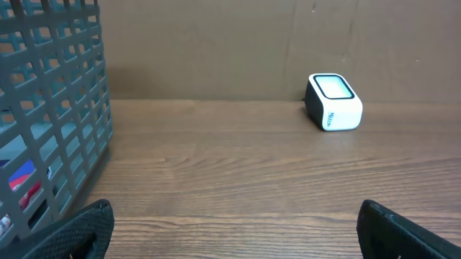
Question: The white barcode scanner: left or right of the hand? Reply in plain English.
Answer: Right.

Question: Ignoring left-right and up-down, how far ahead of the fingers along the gripper's axis is the white barcode scanner? Reply in plain English.
Answer: Roughly 37.9 centimetres ahead of the tips.

